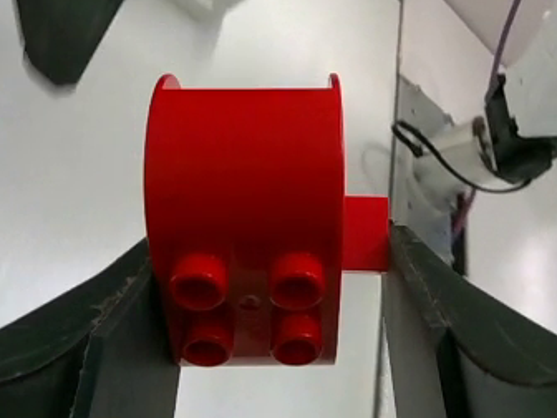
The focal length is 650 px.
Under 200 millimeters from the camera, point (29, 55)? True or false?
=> true
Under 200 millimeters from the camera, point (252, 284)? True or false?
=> true
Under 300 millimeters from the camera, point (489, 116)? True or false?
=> false
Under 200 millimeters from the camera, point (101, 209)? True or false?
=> false
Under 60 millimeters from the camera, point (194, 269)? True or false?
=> false
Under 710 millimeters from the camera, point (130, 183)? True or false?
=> true
